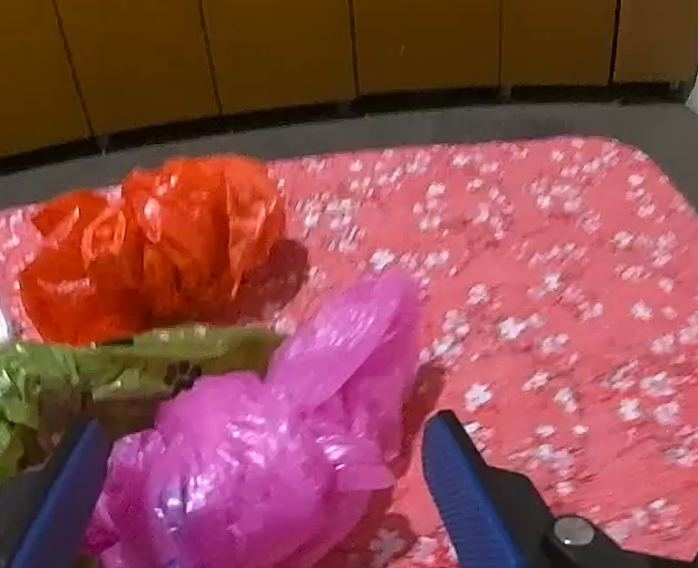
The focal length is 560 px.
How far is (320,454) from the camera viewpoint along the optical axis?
0.425 ft

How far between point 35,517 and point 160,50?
1.466 m

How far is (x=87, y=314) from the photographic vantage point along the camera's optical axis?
0.696 feet

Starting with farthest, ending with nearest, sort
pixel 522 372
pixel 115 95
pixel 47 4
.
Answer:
1. pixel 115 95
2. pixel 47 4
3. pixel 522 372

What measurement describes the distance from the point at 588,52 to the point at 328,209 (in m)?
1.508

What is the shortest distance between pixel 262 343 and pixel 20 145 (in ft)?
5.217

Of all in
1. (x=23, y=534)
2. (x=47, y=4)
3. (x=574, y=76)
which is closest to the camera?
(x=23, y=534)

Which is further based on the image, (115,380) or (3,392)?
(115,380)

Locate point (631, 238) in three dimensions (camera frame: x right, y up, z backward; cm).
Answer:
(15.4, 2.4, -27.3)

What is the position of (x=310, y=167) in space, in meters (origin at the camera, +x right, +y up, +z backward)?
(-0.023, 0.072, -0.340)

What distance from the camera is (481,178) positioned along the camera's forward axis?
12.66 inches

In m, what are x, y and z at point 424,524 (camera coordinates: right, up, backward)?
(0.026, -0.077, -0.168)

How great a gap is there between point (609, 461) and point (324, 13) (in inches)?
54.01

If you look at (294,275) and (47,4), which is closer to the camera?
(294,275)

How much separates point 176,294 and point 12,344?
86 millimetres

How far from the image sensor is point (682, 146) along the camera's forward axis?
4.534 ft

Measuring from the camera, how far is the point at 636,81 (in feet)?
5.278

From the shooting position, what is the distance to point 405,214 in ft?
0.976

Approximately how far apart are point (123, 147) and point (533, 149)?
1.430 m

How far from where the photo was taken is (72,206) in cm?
21.0

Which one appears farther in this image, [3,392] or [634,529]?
[634,529]

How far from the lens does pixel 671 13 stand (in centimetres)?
136.8

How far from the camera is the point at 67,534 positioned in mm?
78
